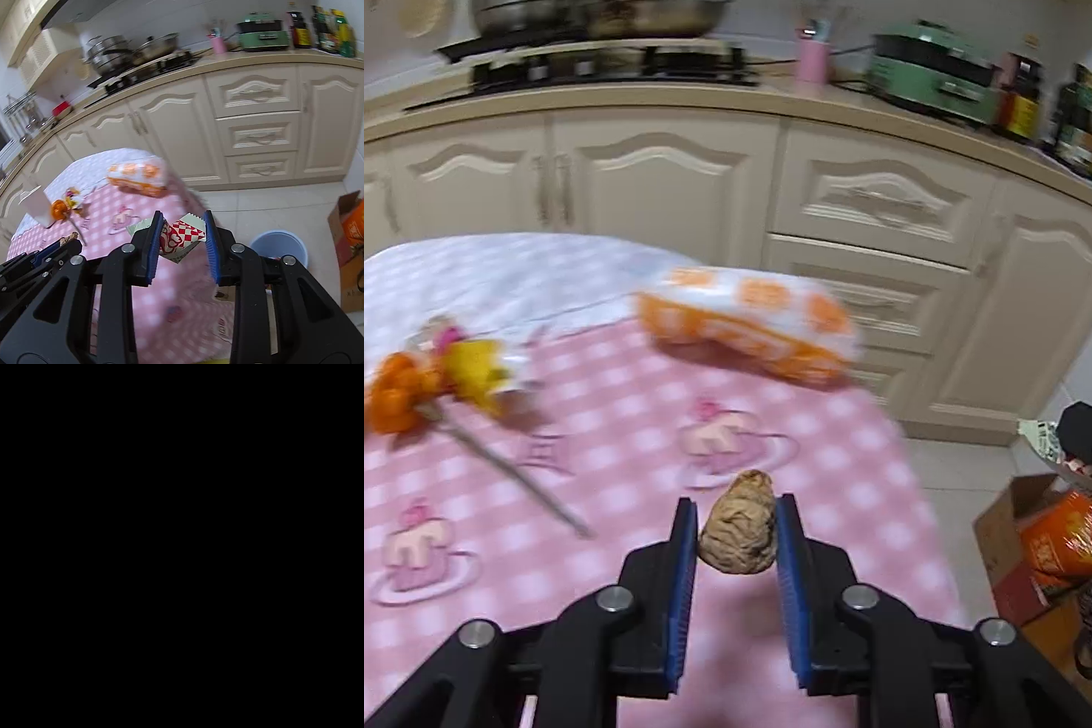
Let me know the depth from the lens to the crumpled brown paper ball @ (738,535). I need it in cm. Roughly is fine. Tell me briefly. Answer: 11 centimetres.
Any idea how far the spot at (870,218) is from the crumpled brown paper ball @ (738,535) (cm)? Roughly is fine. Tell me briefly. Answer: approx 76 centimetres
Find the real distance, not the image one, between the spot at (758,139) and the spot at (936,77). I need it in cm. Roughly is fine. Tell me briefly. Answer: Around 38 centimetres, point to point.
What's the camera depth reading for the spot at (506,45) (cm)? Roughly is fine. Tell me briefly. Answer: Close to 70 centimetres.
